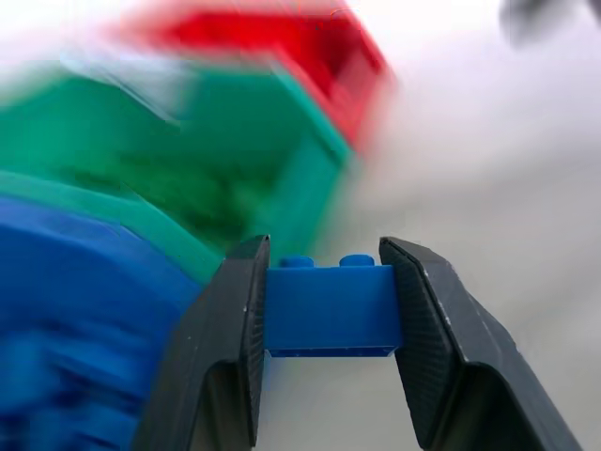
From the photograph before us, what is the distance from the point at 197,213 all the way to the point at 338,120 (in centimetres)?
10.1

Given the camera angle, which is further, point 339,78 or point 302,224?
point 339,78

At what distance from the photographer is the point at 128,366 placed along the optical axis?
5.35 inches

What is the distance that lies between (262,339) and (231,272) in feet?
0.056

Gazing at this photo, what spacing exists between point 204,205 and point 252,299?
0.152 metres

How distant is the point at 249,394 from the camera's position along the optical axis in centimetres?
6.2

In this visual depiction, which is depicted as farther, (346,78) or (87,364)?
(346,78)

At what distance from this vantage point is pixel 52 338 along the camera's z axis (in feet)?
0.473

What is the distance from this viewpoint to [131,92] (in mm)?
223

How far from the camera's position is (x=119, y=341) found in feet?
0.451

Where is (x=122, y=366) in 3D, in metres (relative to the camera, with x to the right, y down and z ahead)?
(-0.066, 0.052, 0.136)

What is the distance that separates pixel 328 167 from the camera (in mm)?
206

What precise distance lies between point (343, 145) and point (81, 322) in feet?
0.514

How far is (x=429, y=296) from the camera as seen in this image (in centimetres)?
7.0

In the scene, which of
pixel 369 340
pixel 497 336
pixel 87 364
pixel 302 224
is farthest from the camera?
pixel 302 224

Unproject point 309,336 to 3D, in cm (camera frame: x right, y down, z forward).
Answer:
(0.2, 2.6, 8.6)

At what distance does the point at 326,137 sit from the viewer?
0.204 meters

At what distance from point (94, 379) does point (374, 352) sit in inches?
4.37

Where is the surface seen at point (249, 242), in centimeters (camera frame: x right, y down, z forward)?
(-1.3, 0.4, 9.5)

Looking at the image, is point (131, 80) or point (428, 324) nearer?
point (428, 324)

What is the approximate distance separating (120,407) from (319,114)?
0.535 feet

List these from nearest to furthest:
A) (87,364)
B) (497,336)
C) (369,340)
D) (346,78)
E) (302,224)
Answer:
(497,336)
(369,340)
(87,364)
(302,224)
(346,78)

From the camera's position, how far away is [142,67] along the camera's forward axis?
21.4cm
